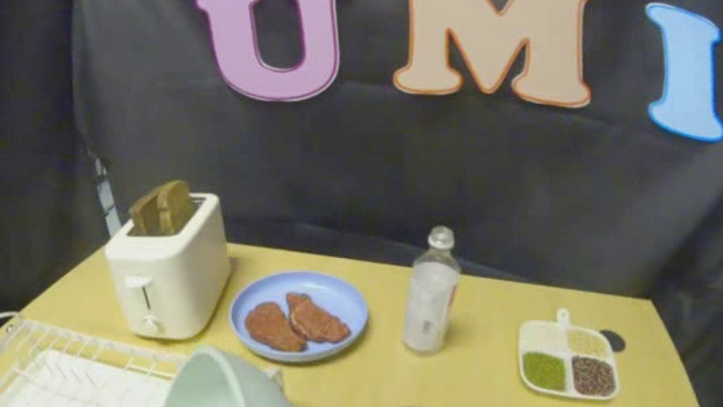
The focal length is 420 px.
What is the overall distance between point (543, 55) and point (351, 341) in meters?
0.675

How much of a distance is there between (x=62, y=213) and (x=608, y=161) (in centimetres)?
124.6

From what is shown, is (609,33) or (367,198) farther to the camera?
(367,198)

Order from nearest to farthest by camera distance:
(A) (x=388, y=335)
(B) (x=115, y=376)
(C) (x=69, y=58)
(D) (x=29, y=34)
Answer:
(B) (x=115, y=376), (A) (x=388, y=335), (D) (x=29, y=34), (C) (x=69, y=58)

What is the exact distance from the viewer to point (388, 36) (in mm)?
774

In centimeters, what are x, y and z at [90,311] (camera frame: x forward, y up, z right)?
(61.8, -20.1, -48.0)

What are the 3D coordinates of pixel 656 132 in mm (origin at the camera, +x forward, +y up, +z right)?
(677, 194, 577)

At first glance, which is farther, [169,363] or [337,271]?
[337,271]

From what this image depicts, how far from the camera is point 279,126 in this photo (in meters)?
0.912

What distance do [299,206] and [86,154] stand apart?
1.957ft

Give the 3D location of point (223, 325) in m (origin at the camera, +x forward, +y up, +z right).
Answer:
(0.611, -0.215, -0.215)

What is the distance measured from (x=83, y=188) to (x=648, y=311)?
4.479 feet

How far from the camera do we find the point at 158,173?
40.27 inches

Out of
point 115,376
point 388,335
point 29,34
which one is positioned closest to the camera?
point 115,376

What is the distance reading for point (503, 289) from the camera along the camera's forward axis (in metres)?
0.734

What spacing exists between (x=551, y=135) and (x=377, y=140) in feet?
1.151

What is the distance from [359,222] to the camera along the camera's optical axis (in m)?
0.967

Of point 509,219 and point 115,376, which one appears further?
point 509,219

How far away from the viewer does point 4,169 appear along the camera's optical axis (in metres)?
0.707

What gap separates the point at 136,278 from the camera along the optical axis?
51.9cm

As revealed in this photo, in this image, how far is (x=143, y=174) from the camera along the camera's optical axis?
3.380 ft

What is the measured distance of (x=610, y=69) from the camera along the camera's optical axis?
2.222 feet

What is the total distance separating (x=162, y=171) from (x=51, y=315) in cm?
53.3
